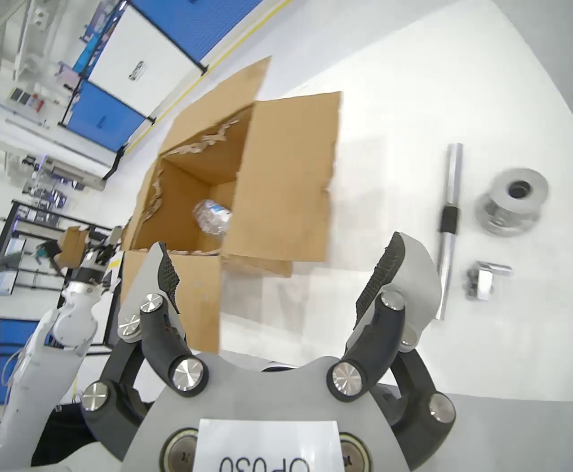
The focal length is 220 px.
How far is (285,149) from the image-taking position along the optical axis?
0.269 metres

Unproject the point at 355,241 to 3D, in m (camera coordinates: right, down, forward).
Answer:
(0.103, 0.009, 0.338)

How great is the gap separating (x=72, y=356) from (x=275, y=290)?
1.530 ft

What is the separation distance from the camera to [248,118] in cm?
32.9

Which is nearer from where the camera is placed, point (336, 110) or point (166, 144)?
point (336, 110)

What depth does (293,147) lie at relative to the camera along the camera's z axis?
0.873 feet

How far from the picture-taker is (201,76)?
2.758 meters

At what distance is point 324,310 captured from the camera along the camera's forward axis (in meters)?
0.338

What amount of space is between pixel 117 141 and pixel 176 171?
4768mm

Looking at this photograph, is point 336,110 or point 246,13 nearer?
point 336,110

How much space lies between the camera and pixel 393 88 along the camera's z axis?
359 mm

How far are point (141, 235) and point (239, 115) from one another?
319 mm

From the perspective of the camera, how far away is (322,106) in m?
0.266

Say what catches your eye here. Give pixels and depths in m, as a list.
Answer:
- small metal bracket (486,279): 0.233 m

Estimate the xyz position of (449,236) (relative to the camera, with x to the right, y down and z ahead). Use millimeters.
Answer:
(193, 1, 256)

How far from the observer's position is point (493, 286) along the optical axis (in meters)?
0.230

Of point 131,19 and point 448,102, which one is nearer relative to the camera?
point 448,102

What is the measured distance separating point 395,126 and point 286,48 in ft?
6.942
